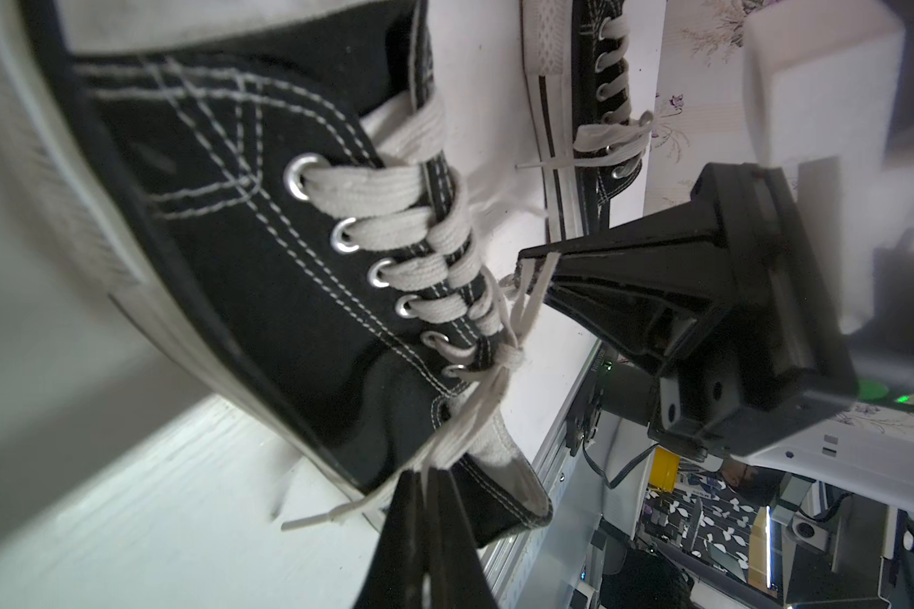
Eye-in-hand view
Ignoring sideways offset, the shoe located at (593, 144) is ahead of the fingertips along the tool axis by 14.3 cm.
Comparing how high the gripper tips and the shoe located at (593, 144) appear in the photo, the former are lower.
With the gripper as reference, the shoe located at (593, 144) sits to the right.
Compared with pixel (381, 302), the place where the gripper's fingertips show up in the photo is lower.
